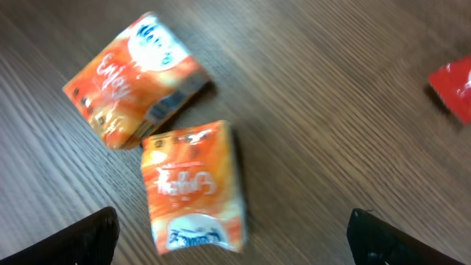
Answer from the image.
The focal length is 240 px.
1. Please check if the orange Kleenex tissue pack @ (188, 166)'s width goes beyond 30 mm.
yes
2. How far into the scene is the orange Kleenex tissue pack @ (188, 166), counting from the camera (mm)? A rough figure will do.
Roughly 124 mm.
